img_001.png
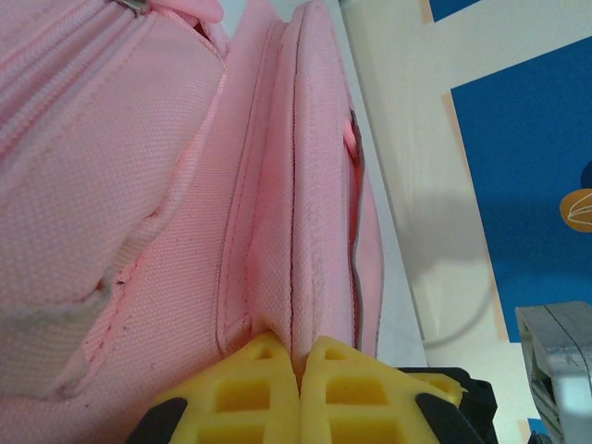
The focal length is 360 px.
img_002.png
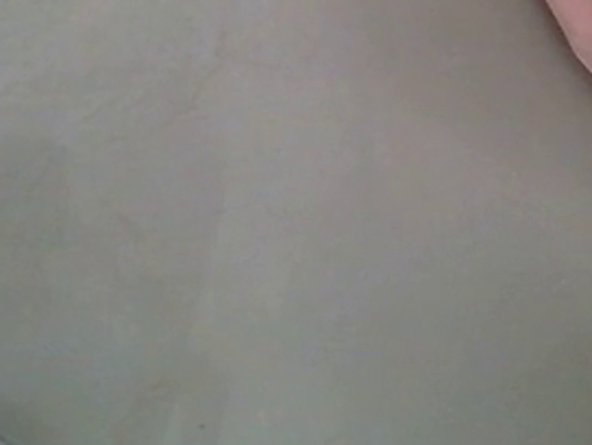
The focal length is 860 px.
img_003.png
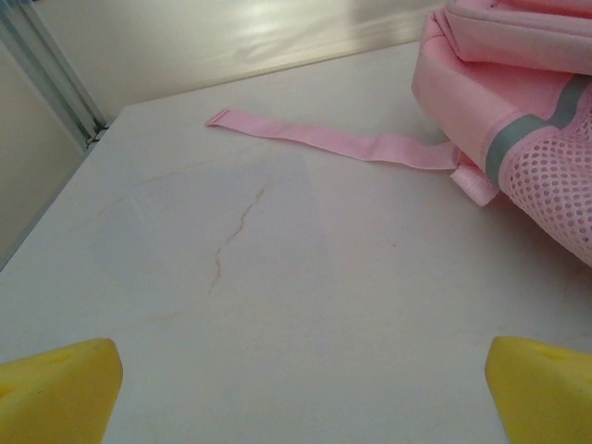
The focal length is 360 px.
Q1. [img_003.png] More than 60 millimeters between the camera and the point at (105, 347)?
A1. yes

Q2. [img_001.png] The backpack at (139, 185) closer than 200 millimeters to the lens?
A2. yes

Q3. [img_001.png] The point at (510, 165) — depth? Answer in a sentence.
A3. The distance between the lens and the point at (510, 165) is 550 millimeters.

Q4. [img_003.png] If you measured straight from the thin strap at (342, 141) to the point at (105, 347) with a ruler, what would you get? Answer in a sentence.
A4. The straight-line distance between the thin strap at (342, 141) and the point at (105, 347) is 248 millimeters.

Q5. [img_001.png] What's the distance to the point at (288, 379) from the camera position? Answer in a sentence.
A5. Seen from the camera, the point at (288, 379) lies at a depth of 69 millimeters.

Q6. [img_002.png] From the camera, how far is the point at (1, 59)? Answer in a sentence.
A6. In camera coordinates, the point at (1, 59) has a depth of 160 millimeters.

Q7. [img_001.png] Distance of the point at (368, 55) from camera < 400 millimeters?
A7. no

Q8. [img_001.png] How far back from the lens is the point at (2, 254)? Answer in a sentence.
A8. The point at (2, 254) sits 68 millimeters from the camera.

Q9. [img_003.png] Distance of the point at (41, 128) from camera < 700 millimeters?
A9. yes

